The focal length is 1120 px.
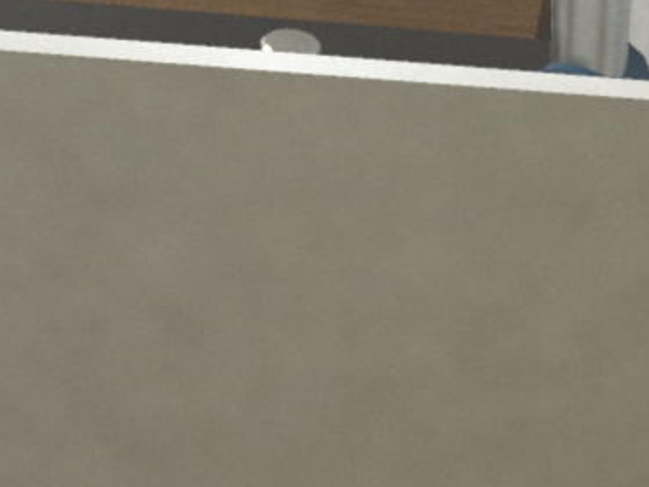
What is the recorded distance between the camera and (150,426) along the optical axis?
2.374 ft

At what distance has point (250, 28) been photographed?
162.5cm

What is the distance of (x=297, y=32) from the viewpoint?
139.2 centimetres

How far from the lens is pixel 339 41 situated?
5.311ft

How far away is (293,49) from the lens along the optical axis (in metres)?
1.355

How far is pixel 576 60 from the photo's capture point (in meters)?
1.155

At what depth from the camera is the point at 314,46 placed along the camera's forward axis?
1.367m

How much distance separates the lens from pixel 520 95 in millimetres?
575
